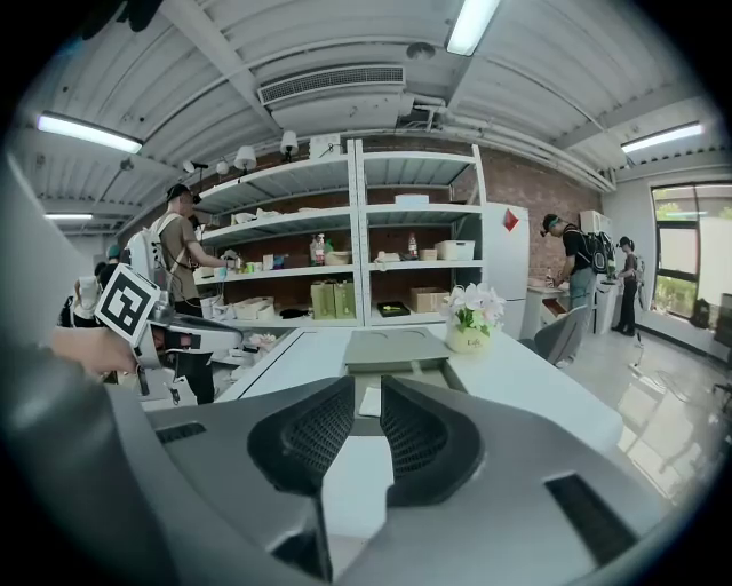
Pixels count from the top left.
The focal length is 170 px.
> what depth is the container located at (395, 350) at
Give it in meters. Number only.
0.41
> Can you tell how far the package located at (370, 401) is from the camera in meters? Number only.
0.30
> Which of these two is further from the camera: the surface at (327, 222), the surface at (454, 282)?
surface at (454, 282)
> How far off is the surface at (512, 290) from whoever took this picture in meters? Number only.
1.30
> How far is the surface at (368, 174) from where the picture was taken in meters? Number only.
1.40
